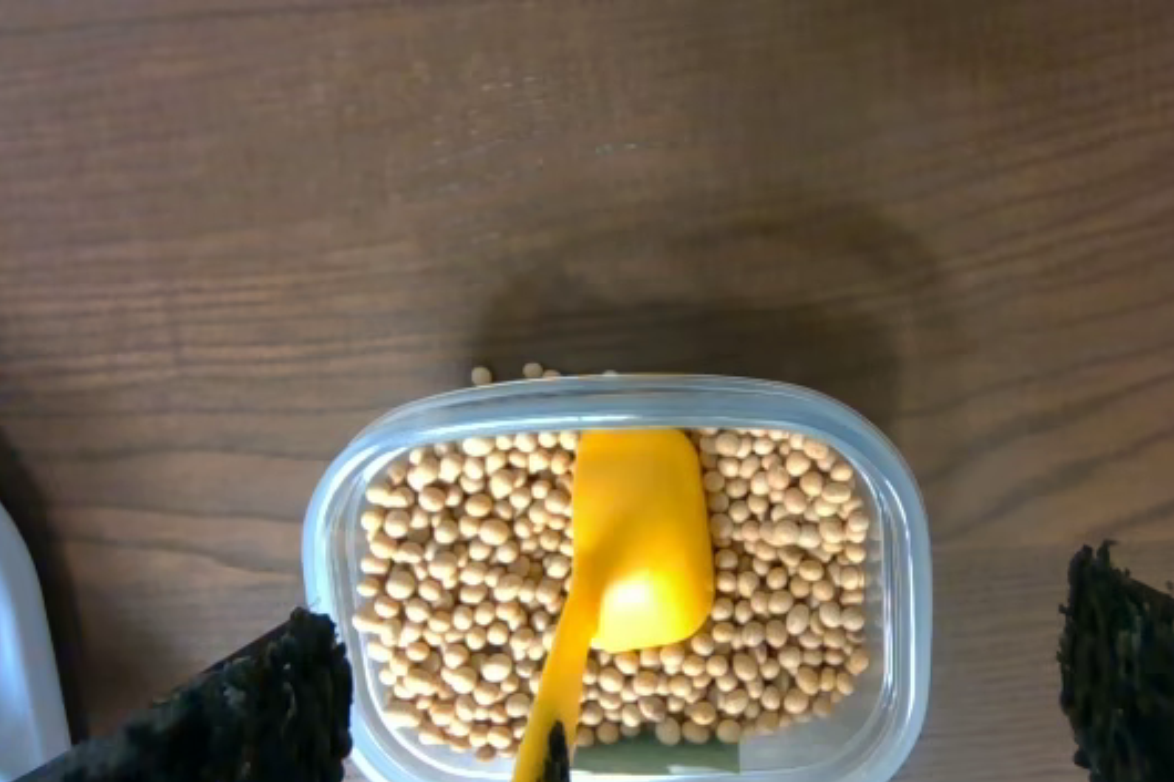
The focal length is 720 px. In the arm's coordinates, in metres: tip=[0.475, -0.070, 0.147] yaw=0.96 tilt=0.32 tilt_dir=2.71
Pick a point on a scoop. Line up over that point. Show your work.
Scoop: pixel (643, 552)
Spot straight below the gripper: (701, 479)
Gap right in the image ≈ -0.013 m
Gap up in the image ≈ -0.014 m
Image right, in the arm's axes = (cos(yaw), sin(yaw)) = (cos(0.96), sin(0.96)) = (0.574, 0.819)
Image up, in the arm's axes = (-sin(yaw), cos(yaw)) = (-0.819, 0.574)
Move = gap right · image right + gap up · image up = -0.013 · (0.574, 0.819) + (-0.014) · (-0.819, 0.574) = (0.004, -0.019) m
Goal = tip + move = (0.475, -0.070) + (0.004, -0.019) = (0.479, -0.089) m
Length of the move = √(0.004² + (-0.019)²) = 0.019 m
Lined up before moving (within 0.02 m)? 0.019 < 0.02, so yes
